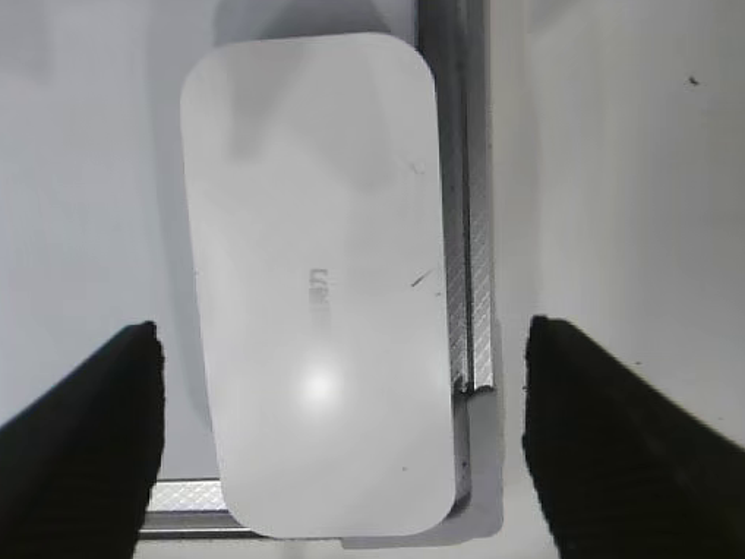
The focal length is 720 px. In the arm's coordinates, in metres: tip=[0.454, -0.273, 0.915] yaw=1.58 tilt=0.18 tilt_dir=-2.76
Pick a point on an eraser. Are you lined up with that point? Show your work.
Eraser: at (316, 289)
Where the gripper would land: (350, 263)
Offset right in the picture ≈ -0.009 m
Offset up in the picture ≈ -0.007 m
Picture right, in the arm's axes = (cos(yaw), sin(yaw)) = (cos(1.58), sin(1.58)) = (-0.009, 1.000)
Picture up, in the arm's axes = (-sin(yaw), cos(yaw)) = (-1.000, -0.009)
Move = offset right × picture right + offset up × picture up = -0.009 × (-0.009, 1.000) + (-0.007) × (-1.000, -0.009) = (0.007, -0.009) m
Goal = tip + move = (0.454, -0.273) + (0.007, -0.009) = (0.461, -0.282) m
Length of the move = √(0.007² + (-0.009)²) = 0.011 m
Lined up (within 0.02 m)? 0.011 < 0.02, so yes
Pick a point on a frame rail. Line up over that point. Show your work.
Frame rail: at (463, 186)
Where the gripper would land: (350, 263)
Offset right in the picture ≈ 0.030 m
Offset up in the picture ≈ 0.013 m
Picture right, in the arm's axes = (cos(yaw), sin(yaw)) = (cos(1.58), sin(1.58)) = (-0.009, 1.000)
Picture up, in the arm's axes = (-sin(yaw), cos(yaw)) = (-1.000, -0.009)
Move = offset right × picture right + offset up × picture up = 0.030 × (-0.009, 1.000) + 0.013 × (-1.000, -0.009) = (-0.013, 0.030) m
Goal = tip + move = (0.454, -0.273) + (-0.013, 0.030) = (0.441, -0.243) m
Length of the move = √((-0.013)² + 0.030²) = 0.033 m
Lined up to begin with (within 0.02 m)? 0.033 ≥ 0.02, so no
